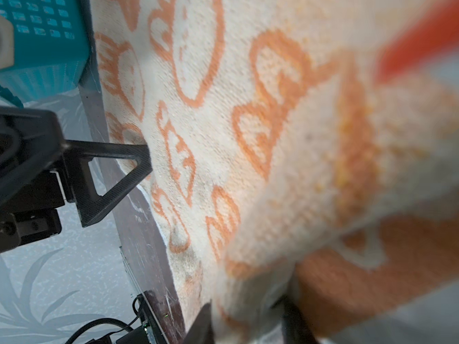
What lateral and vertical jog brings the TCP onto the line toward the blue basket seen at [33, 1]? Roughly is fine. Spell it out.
Nine inches to the left, five inches up.
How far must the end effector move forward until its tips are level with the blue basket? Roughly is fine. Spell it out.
Nine inches.
